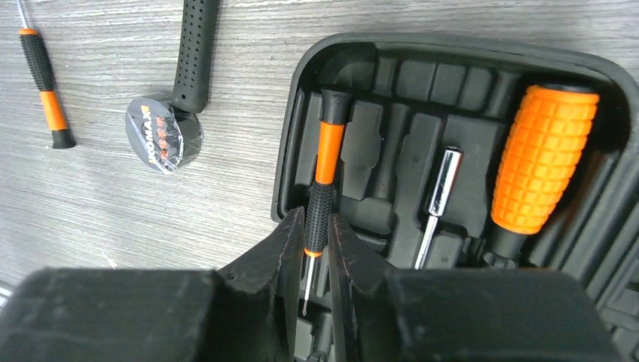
range to the small screwdriver at pixel [41, 68] (millimetres) = 258
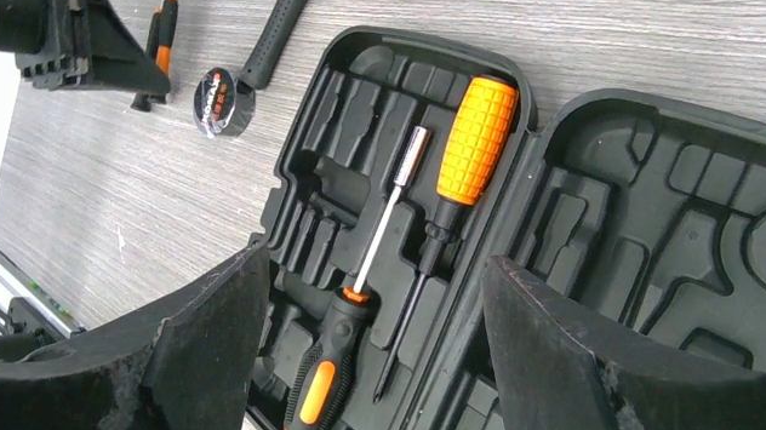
range to the fat orange handle at pixel [482, 120] (millimetres) = 255
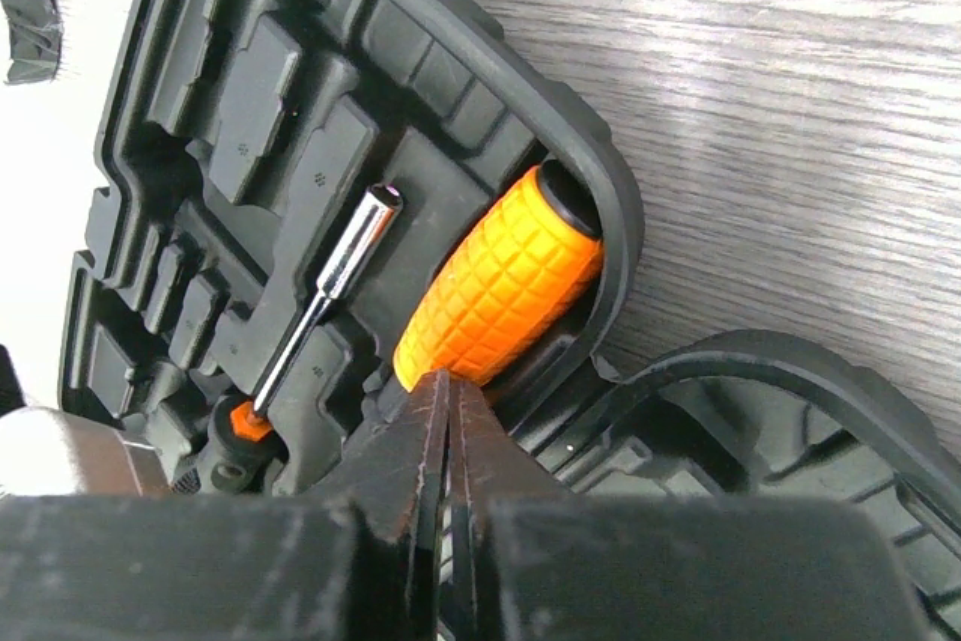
range to the orange ribbed handle (millimetres) = 121
